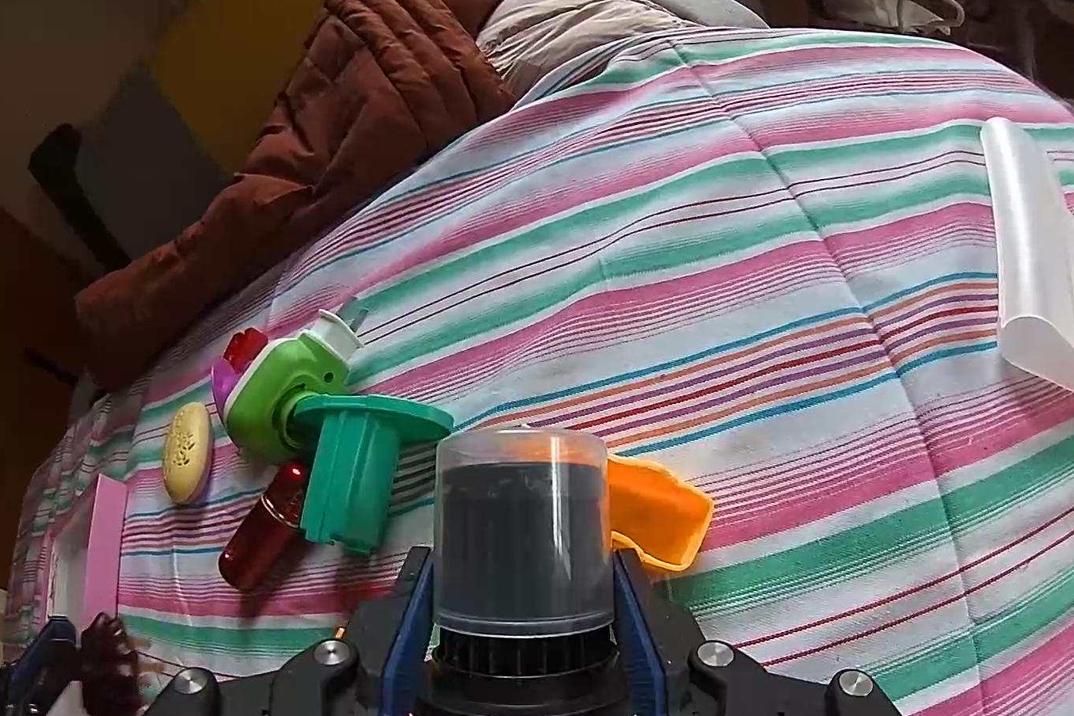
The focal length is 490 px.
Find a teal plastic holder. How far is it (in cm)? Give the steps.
Pixel: (350, 439)
Edges: (340, 544), (376, 395)
Size in the image = √((376 - 340)² + (544 - 395)²) = 153 px
Real size ≈ 5.7 cm
Depth = focal length · real size / size in the image = 490 · 5.7 / 153 = 18.3 cm
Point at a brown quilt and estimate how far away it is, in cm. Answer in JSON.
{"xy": [390, 79], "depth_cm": 28.8}
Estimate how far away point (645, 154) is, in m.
0.22
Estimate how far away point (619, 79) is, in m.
0.26
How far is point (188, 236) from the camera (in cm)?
30.8
